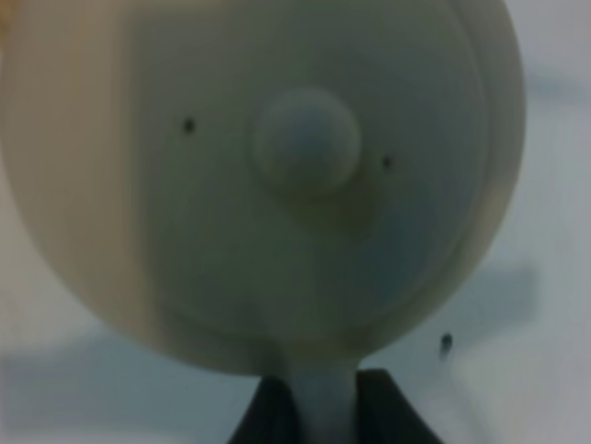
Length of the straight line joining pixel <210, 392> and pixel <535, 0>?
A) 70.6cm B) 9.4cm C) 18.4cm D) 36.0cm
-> C
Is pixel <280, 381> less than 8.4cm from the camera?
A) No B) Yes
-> A
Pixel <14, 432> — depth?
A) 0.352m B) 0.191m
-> B
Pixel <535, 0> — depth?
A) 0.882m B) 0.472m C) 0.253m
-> C
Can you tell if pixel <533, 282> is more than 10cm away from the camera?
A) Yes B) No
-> A
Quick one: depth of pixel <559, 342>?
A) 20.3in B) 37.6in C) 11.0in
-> C
